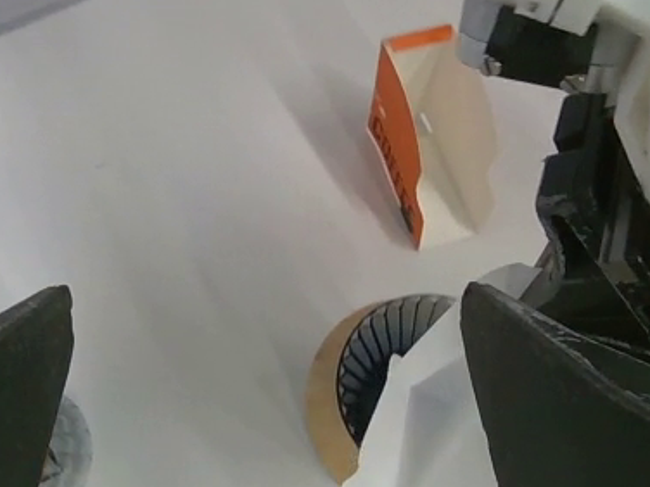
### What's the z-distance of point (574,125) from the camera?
21 cm

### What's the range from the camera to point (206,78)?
61 cm

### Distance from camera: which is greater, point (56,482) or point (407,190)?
point (407,190)

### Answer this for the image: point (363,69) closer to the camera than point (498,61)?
no

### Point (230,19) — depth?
64 cm

